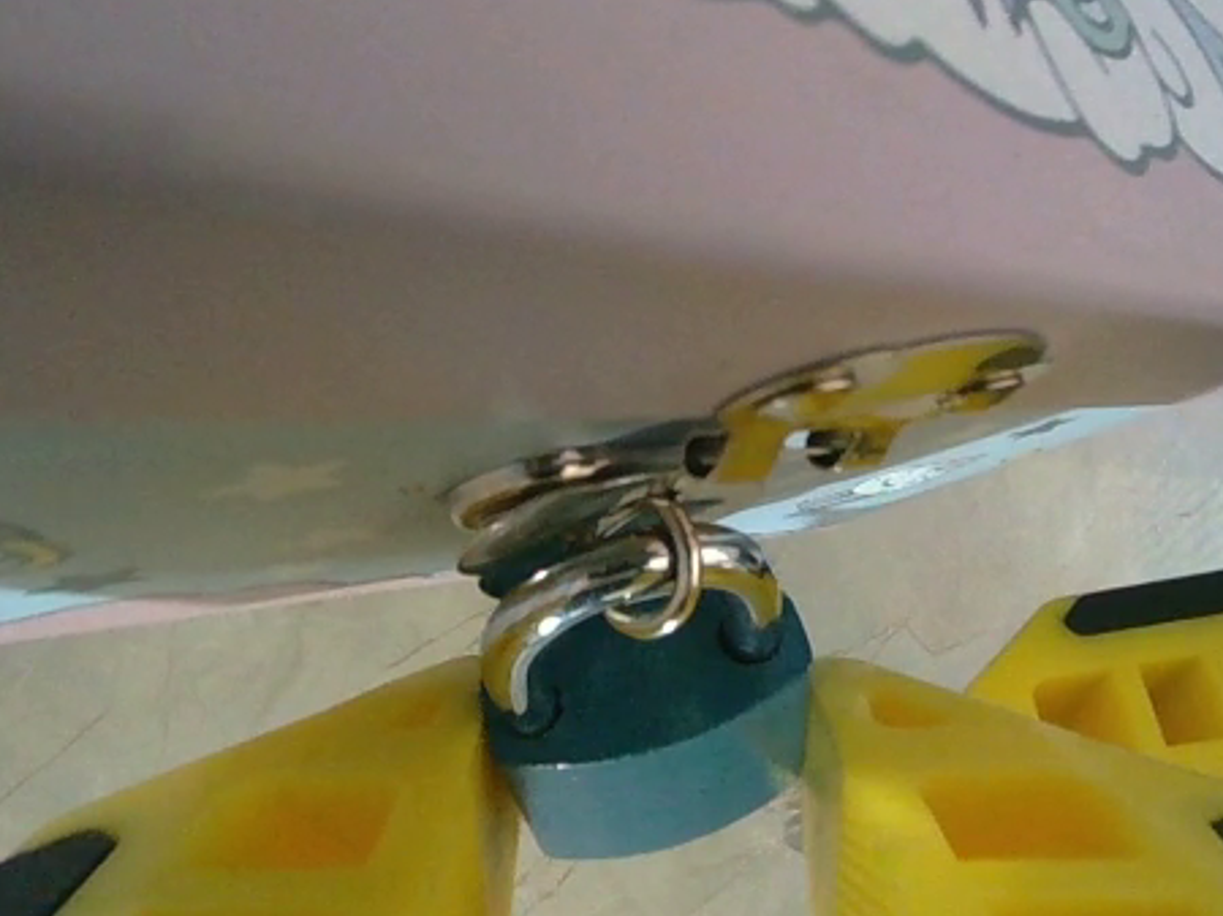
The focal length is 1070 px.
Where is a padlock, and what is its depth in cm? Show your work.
Pixel: (648, 659)
Opposite edges: (501, 766), (795, 613)
Size in the image = √((795 − 501)² + (766 − 613)²) = 331 px
Real size ≈ 2.5 cm
Distance = focal length × real size / size in the image = 1070 × 2.5 / 331 = 8.1 cm
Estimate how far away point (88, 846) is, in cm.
6.2
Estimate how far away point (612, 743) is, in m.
0.08
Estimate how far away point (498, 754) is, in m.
0.08
